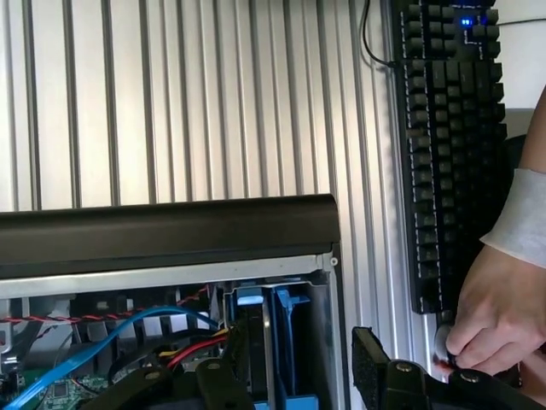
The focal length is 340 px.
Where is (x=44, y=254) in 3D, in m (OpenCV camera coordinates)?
(-0.129, 0.026, 0.188)

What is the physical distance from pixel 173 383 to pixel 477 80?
0.44 m

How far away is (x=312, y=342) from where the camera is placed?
257mm

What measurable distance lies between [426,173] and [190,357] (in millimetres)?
306

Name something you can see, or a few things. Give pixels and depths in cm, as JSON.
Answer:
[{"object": "black keyboard", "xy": [453, 128], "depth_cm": 37.4}]

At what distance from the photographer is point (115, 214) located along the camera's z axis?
0.20m

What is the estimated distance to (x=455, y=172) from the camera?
1.220 feet

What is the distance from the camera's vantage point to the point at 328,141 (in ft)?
1.29

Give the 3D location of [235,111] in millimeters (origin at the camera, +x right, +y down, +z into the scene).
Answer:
(-42, -110, 379)

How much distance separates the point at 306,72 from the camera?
392 millimetres

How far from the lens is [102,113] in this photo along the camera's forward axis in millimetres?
361

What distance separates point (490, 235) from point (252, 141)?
264mm

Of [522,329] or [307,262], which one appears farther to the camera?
[522,329]

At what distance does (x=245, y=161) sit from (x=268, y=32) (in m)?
0.15

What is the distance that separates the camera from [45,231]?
19.0 centimetres

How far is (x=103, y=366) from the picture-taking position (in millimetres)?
260

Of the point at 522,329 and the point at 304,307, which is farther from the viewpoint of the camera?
the point at 522,329

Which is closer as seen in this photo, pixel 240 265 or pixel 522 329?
pixel 240 265
